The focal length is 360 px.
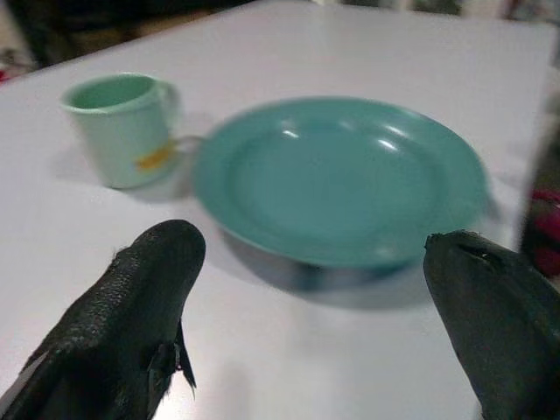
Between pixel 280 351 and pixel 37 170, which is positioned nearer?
pixel 280 351

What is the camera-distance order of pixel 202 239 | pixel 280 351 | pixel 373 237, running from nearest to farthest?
pixel 202 239 → pixel 280 351 → pixel 373 237

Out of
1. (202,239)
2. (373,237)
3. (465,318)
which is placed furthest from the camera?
(373,237)

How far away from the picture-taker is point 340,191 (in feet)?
0.974

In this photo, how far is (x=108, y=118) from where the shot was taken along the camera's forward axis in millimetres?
275

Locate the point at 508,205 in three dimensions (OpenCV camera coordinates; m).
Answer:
(0.180, -0.002, 0.283)

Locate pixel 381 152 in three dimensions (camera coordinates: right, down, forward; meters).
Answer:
(0.093, -0.052, 0.335)

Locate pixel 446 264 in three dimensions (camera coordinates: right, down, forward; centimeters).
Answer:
(4.1, 1.4, 8.9)

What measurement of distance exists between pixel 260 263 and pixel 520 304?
0.190 m

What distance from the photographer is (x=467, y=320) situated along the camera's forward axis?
82 millimetres

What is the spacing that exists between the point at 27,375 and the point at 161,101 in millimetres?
280

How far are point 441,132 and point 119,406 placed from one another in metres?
0.319

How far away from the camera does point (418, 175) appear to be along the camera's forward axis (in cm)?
30.4

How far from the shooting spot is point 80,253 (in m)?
0.264

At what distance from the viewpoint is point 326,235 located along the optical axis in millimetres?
261

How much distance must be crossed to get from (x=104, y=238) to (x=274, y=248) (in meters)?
0.143

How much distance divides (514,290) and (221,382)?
0.162 metres

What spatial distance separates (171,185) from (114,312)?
27.0 centimetres

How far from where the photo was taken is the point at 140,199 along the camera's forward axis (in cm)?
30.8

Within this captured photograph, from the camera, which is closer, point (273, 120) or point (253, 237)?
point (253, 237)

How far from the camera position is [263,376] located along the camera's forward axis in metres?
0.190

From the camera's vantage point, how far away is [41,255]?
265 millimetres
